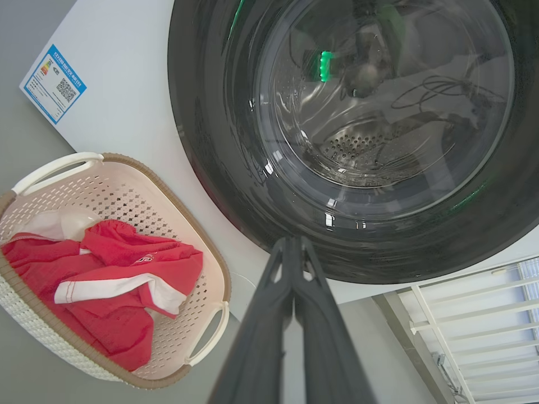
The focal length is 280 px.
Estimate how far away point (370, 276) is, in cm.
38.9
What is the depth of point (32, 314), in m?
0.244
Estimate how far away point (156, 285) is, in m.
0.356
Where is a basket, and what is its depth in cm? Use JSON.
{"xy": [112, 187], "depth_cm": 40.0}
